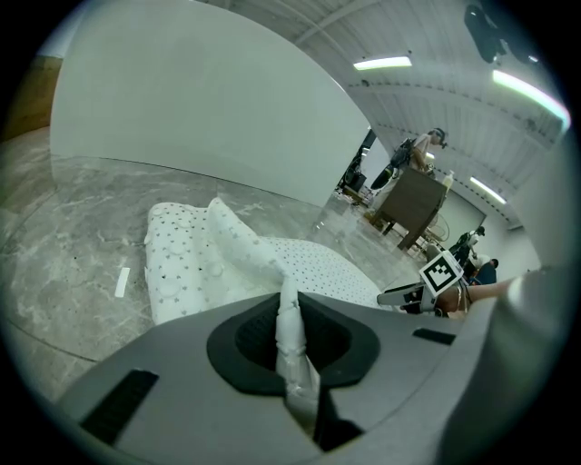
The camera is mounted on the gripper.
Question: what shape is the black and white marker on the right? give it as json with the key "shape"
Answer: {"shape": "square"}

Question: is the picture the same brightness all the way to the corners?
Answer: no, the corners are black

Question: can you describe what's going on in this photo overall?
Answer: a gripper is pinching part of a white cloth with a small dark pattern, which is spread over a shiny grey stone-look floor. there's a big pale panel behind it, and a few people are in the background on the right. another device with a black and white square marker is also visible on the right, next to someone's arm.

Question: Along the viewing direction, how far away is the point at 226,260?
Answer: around 5.8 inches

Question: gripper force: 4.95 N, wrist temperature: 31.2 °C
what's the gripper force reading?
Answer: 4.95 N

